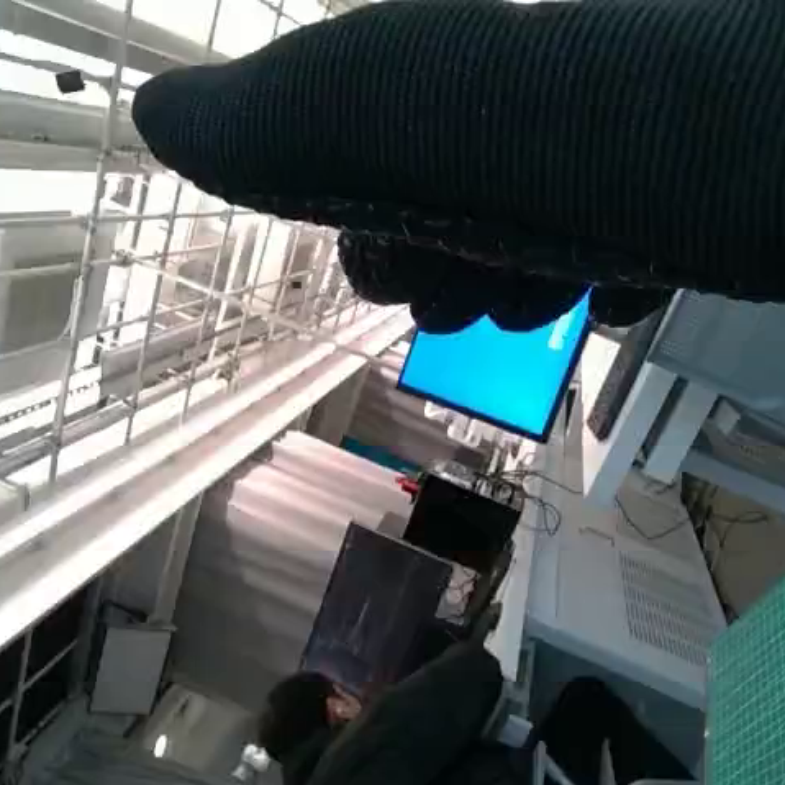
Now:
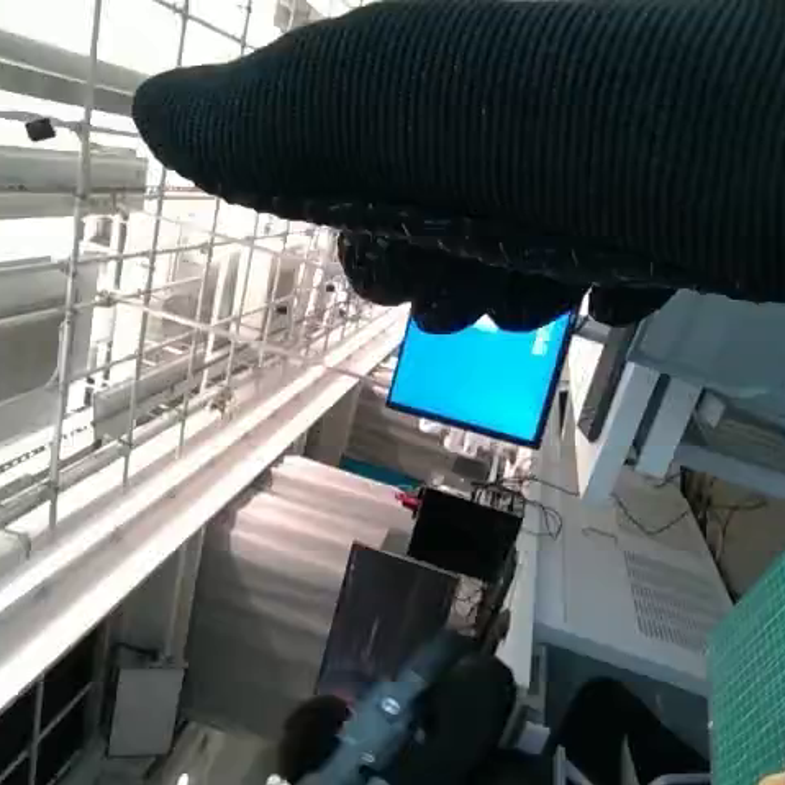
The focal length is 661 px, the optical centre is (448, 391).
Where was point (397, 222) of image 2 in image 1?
on the gripper
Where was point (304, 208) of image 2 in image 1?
on the gripper
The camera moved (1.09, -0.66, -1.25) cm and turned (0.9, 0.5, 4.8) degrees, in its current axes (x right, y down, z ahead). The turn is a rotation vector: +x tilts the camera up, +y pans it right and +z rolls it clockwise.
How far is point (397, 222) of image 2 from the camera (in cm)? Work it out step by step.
In image 1: it moves with the camera, so can't triangulate
Depth by eye ≈ 7.5 cm
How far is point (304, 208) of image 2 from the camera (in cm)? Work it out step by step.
In image 1: it moves with the camera, so can't triangulate
Depth by eye ≈ 7.8 cm
